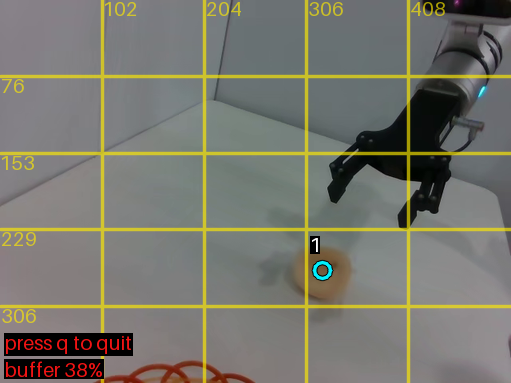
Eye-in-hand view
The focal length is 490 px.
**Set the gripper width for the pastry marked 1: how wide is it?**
6.5 cm

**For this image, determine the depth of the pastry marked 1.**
54.8 cm

